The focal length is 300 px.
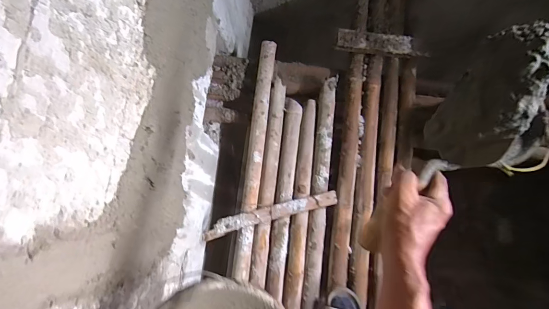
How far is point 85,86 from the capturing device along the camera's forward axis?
0.418 metres

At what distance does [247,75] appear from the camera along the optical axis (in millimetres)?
1056

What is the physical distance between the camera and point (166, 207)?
2.260 ft

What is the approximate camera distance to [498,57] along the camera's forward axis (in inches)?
12.95

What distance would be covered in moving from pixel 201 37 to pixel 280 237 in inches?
24.74

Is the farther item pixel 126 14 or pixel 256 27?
pixel 256 27

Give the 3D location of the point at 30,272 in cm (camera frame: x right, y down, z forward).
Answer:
(-28.1, 13.6, 34.6)

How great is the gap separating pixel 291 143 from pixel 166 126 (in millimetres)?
454

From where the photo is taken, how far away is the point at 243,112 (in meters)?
1.066

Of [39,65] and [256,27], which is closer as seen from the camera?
[39,65]

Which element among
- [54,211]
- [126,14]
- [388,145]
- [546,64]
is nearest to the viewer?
[546,64]

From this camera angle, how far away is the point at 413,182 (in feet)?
1.143

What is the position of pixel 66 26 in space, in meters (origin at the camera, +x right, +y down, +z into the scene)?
(-0.258, -0.159, 0.374)

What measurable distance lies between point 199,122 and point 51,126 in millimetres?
491

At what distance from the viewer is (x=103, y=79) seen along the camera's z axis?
1.489 feet

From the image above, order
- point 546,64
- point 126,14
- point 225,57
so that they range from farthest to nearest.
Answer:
point 225,57
point 126,14
point 546,64

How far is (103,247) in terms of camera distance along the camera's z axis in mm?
481

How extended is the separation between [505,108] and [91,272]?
59.2 cm

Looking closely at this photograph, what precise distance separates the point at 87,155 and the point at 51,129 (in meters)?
0.075

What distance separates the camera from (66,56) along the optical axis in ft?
1.241

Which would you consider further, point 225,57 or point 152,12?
point 225,57

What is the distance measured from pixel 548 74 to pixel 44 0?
0.547 meters

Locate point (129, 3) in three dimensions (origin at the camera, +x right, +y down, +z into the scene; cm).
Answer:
(-23.9, -24.8, 49.3)
